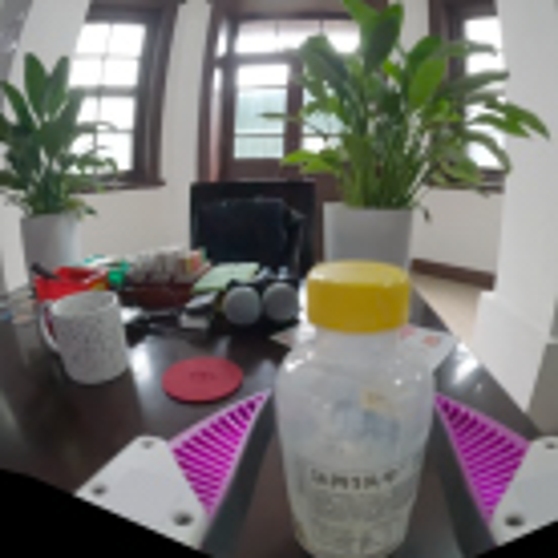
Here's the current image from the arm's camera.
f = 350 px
> Please tell me the depth of the white mug located at (86, 329) as seen from the camera. I need it in centimetres. Answer in JSON.
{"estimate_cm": 32.4}
> Estimate depth: the yellow cap located at (361, 297). I need it in centimetres. Answer in JSON.
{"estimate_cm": 11.2}
> Now determine: the spot at pixel (208, 34) or the spot at pixel (539, 268), which is farther from the camera? Answer in JSON.
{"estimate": "spot at pixel (208, 34)"}
> Do you think the spot at pixel (547, 446) or the spot at pixel (410, 10) is closer to the camera? Answer in JSON.
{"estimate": "spot at pixel (547, 446)"}
> Is the spot at pixel (212, 216) further away from the camera than the spot at pixel (139, 183)? Answer in JSON.
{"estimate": false}
> How far off is the spot at pixel (107, 244) from whoever took this picture? I need it in centimetres. Answer in JSON.
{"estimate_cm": 316.4}
> What's the length of the vector from the spot at pixel (547, 446) to the white mug located at (86, 329)? I need it in centimetres. Answer in JSON.
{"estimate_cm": 37.6}
> How far does the spot at pixel (212, 216) sit from the yellow cap located at (361, 297)? I need it in centimetres. Answer in JSON.
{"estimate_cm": 101.3}
